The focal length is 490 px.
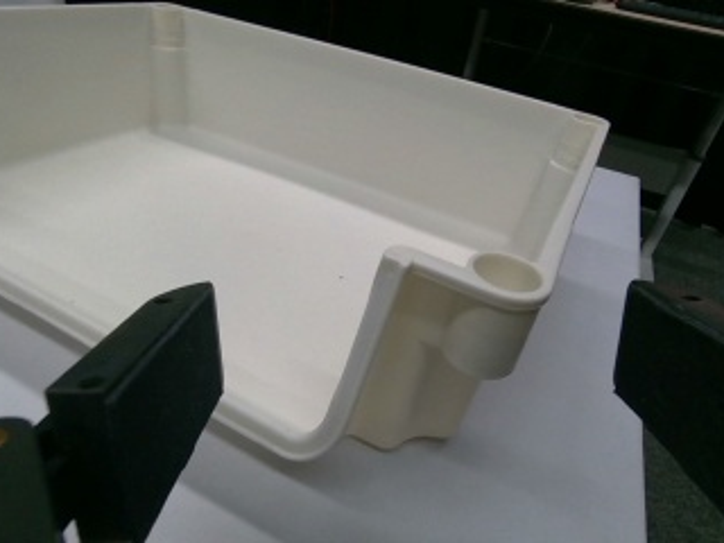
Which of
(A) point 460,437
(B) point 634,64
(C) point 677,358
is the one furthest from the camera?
(B) point 634,64

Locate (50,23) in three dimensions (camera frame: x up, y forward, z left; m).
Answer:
(0.136, 0.272, 0.171)

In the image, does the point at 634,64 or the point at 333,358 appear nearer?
the point at 333,358

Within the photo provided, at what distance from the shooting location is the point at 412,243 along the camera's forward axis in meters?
0.28

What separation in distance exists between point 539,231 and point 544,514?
0.15 metres

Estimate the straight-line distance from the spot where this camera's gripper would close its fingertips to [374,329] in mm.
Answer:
11

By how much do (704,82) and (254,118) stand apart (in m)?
1.70

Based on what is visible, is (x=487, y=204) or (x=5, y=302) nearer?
(x=5, y=302)

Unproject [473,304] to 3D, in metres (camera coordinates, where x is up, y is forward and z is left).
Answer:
(-0.007, 0.109, -0.025)

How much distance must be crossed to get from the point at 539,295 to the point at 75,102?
0.31 m

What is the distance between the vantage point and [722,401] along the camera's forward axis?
0.07 meters

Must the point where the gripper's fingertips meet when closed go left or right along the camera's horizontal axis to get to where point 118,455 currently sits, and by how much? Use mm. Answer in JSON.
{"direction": "left", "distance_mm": 42}

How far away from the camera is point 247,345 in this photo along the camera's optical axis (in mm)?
196

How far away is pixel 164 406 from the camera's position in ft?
0.24

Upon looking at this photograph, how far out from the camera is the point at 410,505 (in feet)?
0.50

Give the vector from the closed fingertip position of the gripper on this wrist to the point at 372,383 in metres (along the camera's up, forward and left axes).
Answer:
(-0.026, 0.030, 0.009)

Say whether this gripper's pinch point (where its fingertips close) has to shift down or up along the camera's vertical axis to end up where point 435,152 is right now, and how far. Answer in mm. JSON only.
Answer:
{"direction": "up", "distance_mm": 77}

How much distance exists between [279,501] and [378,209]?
19.2 cm

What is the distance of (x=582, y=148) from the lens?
24.0cm

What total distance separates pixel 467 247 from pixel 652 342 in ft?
0.65

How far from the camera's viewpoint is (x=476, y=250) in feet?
0.92

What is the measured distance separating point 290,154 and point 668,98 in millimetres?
1685

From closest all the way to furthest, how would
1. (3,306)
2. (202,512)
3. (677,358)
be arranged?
(677,358)
(202,512)
(3,306)

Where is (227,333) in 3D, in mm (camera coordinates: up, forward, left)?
(-25, 200, 54)

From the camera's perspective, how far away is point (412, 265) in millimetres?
108

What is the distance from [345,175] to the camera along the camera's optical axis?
1.059ft

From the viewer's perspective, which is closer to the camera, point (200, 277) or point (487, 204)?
point (200, 277)
